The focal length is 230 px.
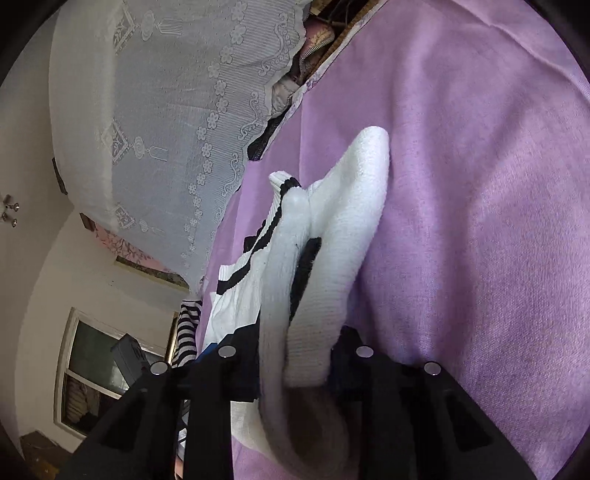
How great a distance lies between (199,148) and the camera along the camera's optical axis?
624 millimetres

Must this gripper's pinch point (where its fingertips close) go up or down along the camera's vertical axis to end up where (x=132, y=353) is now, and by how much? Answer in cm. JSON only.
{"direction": "down", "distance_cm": 6.8}

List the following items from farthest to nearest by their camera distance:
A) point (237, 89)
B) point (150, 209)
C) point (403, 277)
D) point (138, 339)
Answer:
1. point (138, 339)
2. point (150, 209)
3. point (237, 89)
4. point (403, 277)

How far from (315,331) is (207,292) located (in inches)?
24.86

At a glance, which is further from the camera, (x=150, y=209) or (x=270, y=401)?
(x=150, y=209)

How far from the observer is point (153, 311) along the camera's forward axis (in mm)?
1596

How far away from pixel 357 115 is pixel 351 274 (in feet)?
0.537

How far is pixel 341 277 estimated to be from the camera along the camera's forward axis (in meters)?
0.094

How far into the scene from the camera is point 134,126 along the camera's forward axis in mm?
535

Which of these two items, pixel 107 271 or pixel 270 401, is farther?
pixel 107 271

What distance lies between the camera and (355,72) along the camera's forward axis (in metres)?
0.189

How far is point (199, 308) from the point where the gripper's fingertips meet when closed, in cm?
61.2

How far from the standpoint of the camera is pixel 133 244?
1.067m

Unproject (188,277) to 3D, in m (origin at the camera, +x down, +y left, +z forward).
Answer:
(0.140, 0.596, 1.147)

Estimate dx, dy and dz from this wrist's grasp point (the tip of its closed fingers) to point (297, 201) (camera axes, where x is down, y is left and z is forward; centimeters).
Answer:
(-7.3, 0.1, 2.9)

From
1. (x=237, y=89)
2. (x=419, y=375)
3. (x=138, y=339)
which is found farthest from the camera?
(x=138, y=339)

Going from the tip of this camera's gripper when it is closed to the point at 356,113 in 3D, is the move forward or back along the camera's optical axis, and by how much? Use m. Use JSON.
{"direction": "forward", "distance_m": 0.052}

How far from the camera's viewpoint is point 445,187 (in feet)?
0.245

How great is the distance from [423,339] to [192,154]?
0.776 metres

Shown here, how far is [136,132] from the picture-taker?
55.4cm

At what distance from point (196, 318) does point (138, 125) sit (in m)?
0.676

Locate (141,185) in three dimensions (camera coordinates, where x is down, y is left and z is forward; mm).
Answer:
(-271, 641, 742)

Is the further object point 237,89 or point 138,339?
point 138,339

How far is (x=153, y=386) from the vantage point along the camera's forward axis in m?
0.057

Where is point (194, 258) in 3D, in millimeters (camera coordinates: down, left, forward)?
(34, 506, 1037)

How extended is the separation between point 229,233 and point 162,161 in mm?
407

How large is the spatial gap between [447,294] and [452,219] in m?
0.028
